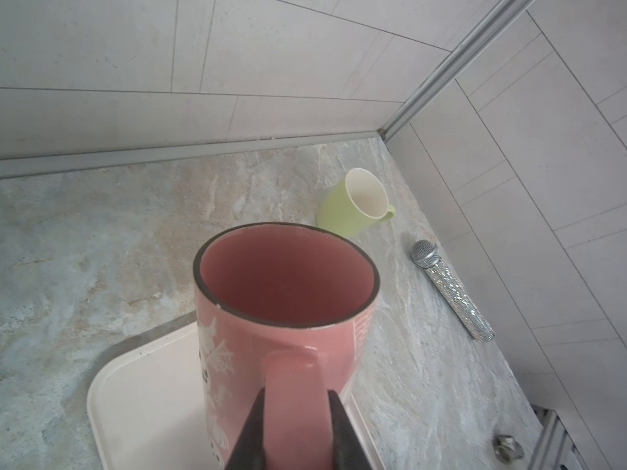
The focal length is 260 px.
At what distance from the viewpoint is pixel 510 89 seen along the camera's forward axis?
21.49 inches

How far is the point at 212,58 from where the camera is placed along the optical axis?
0.326 m

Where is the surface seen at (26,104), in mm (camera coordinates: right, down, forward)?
(-298, -127, 256)

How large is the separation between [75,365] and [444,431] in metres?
0.522

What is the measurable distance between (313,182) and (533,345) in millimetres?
596

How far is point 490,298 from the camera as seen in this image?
0.652 metres

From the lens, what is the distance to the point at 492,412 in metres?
0.515

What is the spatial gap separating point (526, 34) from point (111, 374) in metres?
0.787

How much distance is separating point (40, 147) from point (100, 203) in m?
0.091

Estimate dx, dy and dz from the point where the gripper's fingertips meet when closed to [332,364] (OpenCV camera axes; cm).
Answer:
(1.4, -0.9, 0.4)

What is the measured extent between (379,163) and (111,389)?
2.023 feet

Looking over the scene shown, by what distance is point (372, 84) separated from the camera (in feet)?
1.747

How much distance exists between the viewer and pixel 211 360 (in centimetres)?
10.2

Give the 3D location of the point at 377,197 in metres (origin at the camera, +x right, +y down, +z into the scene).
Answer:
(0.099, -0.055, 0.428)

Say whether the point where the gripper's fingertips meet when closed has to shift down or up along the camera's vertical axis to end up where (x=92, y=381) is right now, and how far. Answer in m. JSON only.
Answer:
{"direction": "down", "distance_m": 0.077}

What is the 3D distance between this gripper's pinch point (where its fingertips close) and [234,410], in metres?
0.030

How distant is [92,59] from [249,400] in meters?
0.342

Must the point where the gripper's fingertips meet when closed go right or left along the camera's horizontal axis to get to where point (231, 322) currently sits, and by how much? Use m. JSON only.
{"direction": "left", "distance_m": 0.022}

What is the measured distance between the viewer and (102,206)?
298 mm

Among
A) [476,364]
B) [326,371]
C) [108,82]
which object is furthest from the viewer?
[476,364]

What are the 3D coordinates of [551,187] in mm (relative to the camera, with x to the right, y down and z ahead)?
(447, -83, 535)

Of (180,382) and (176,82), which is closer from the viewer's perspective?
(180,382)

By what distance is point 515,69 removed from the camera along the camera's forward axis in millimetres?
534

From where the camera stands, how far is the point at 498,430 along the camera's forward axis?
19.82 inches

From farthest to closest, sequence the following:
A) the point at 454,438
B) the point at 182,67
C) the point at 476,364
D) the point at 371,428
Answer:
the point at 476,364 → the point at 454,438 → the point at 371,428 → the point at 182,67

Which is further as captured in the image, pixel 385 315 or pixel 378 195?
pixel 385 315
